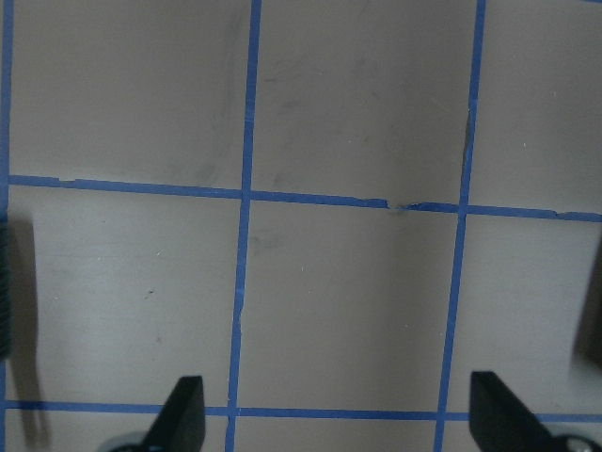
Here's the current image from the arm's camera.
Query: Is the spot at (x=284, y=339) at less than 20 cm from the camera?
Result: no
Query: Checking: how far is the spot at (x=430, y=374) from my camera right now?
Result: 49.4 cm
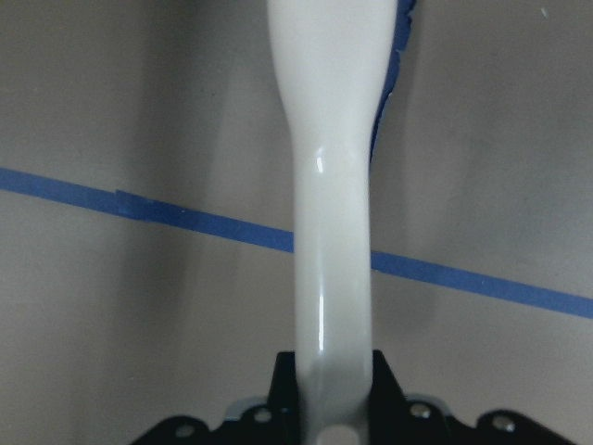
Query: Is the spot at (x=72, y=120) at less than 30 cm from the camera?
Result: yes
Query: Checking: how far is the spot at (x=468, y=167) from my camera right now?
Result: 18.8 cm
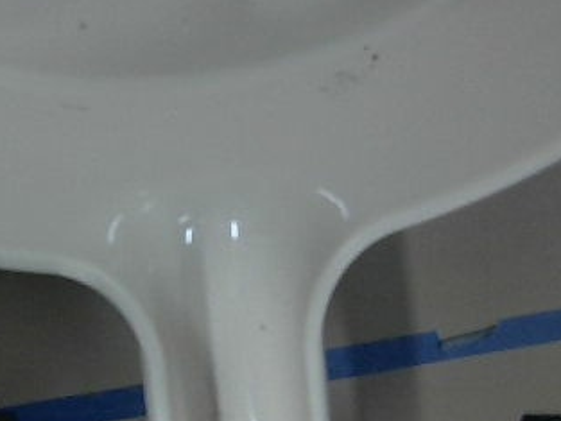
Query: Is the spot at (x=237, y=378) at less than 20 cm from the camera?
Result: yes
Query: Checking: how far is the spot at (x=122, y=384) from my camera right now?
Result: 21.5 cm
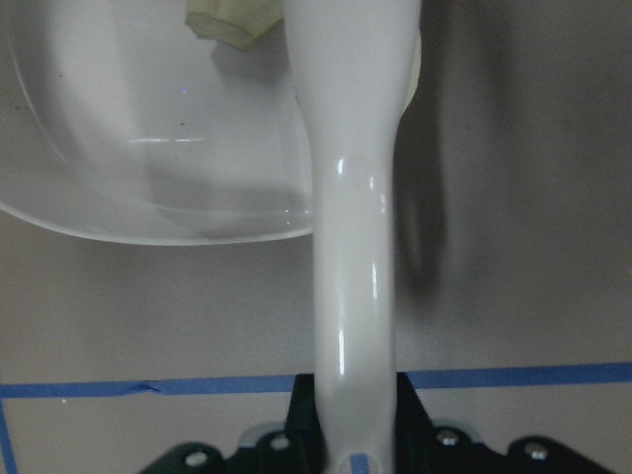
Query: Is the spot at (x=478, y=117) at less than 10 cm from the camera?
Result: no
Query: Checking: how far is the spot at (x=424, y=357) from my camera right now?
Result: 23.2 cm
